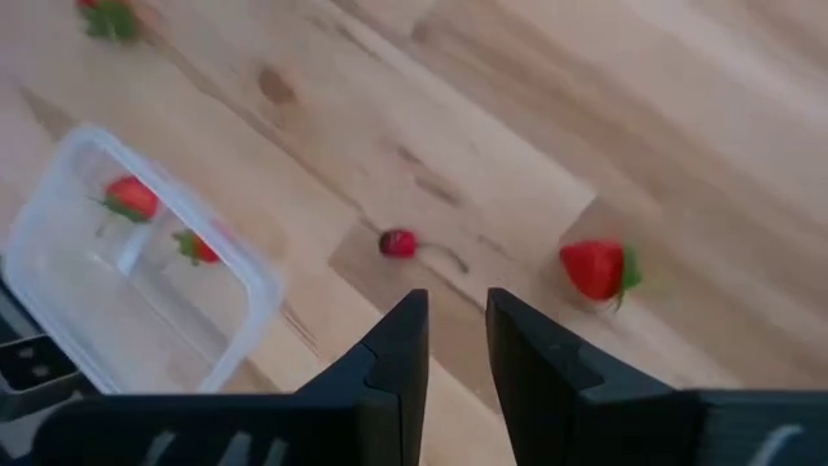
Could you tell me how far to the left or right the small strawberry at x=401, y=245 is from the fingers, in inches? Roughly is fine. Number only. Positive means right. -1
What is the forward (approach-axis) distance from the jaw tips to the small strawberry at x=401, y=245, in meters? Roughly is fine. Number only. 0.13
